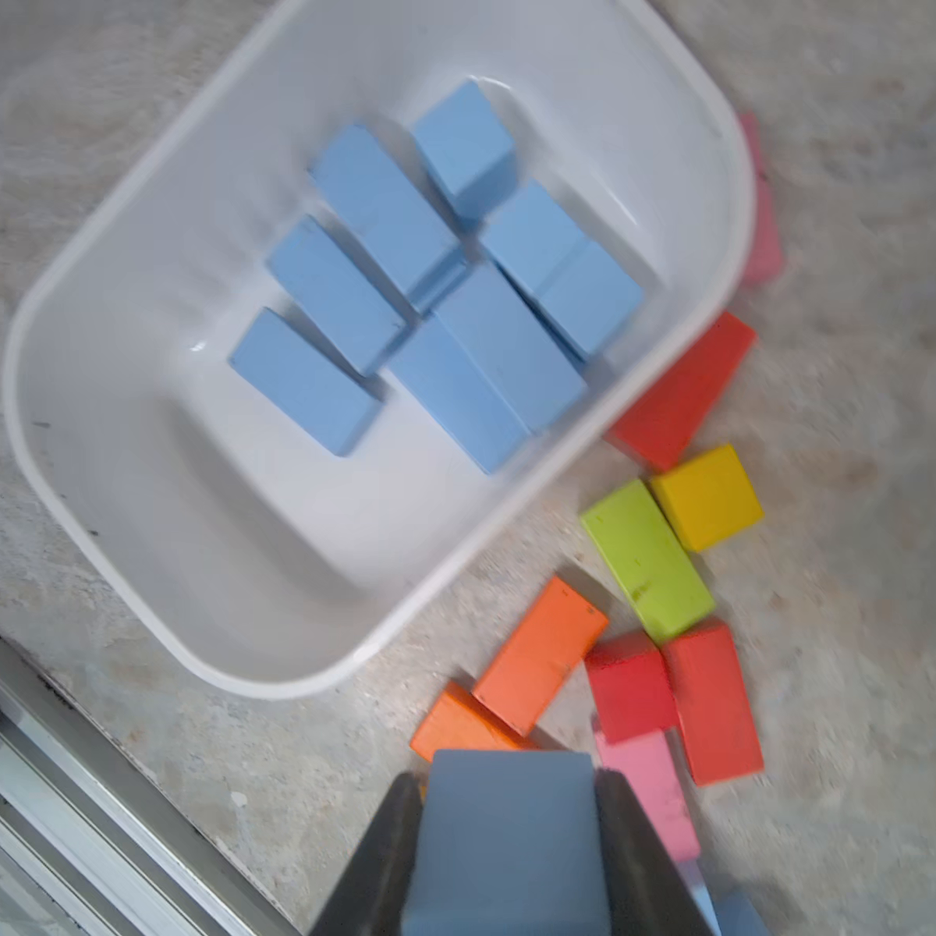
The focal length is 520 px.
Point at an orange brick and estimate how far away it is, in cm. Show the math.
Pixel: (561, 625)
Edge pixels: (497, 716), (582, 596)
Size in pixels = sqrt((582 - 497)^2 + (716 - 596)^2) = 147 px
Physical size ≈ 6.0 cm
Depth = focal length * physical size / size in pixels = 520 * 6.0 / 147 = 21.2 cm
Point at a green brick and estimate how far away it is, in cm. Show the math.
Pixel: (639, 547)
Edge pixels: (608, 496), (687, 627)
Size in pixels = sqrt((687 - 608)^2 + (627 - 496)^2) = 153 px
Physical size ≈ 6.1 cm
Depth = focal length * physical size / size in pixels = 520 * 6.1 / 153 = 20.7 cm
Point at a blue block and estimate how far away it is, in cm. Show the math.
Pixel: (509, 872)
Edge pixels: (417, 843), (600, 843)
Size in pixels = 600 - 417 = 183 px
Physical size ≈ 2.6 cm
Depth = focal length * physical size / size in pixels = 520 * 2.6 / 183 = 7.4 cm
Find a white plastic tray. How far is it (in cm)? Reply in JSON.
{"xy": [271, 551], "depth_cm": 24.3}
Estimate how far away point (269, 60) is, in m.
0.186
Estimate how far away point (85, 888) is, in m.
0.252
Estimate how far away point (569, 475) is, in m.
0.234
